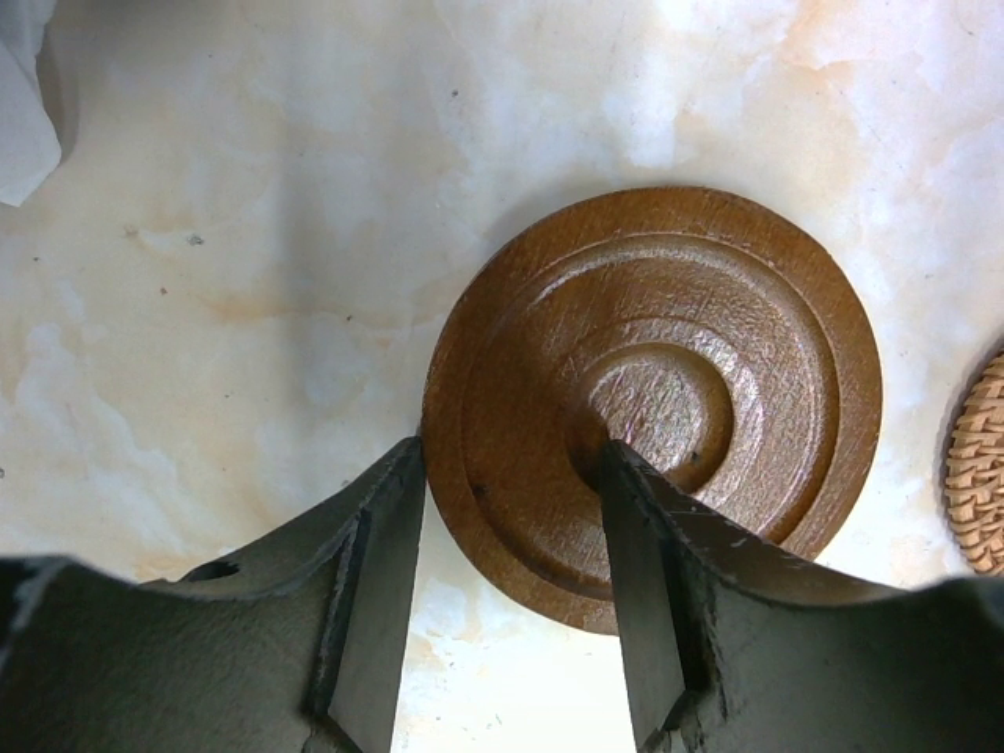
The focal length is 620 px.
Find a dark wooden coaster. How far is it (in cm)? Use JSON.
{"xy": [675, 322], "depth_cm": 14.1}
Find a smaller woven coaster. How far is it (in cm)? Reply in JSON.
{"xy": [974, 482], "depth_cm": 15.9}
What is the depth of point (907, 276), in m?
0.149
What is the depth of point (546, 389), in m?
0.145
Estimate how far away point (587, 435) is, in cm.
14.7
